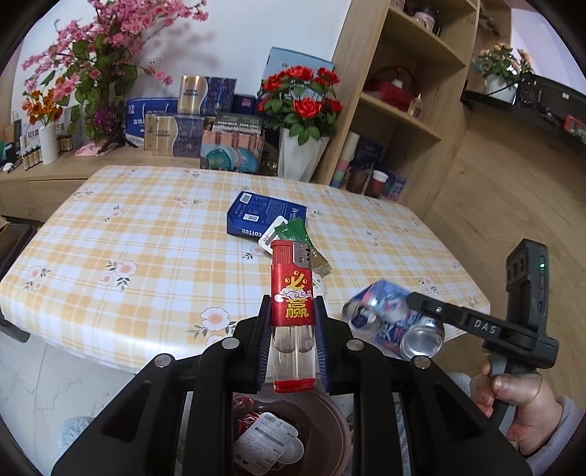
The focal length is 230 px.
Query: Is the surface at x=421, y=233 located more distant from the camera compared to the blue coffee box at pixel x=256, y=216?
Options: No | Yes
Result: Yes
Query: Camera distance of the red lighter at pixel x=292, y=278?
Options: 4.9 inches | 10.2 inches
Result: 4.9 inches
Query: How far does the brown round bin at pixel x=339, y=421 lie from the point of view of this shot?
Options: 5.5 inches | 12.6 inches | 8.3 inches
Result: 12.6 inches
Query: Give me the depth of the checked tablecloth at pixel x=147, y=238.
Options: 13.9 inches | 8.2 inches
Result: 13.9 inches
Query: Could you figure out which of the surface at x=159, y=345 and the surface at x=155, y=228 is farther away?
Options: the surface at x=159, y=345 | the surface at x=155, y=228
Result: the surface at x=155, y=228
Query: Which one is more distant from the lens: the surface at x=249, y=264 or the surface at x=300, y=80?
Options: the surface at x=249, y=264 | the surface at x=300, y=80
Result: the surface at x=300, y=80
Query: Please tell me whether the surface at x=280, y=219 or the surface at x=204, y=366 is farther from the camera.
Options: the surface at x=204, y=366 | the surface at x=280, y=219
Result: the surface at x=280, y=219
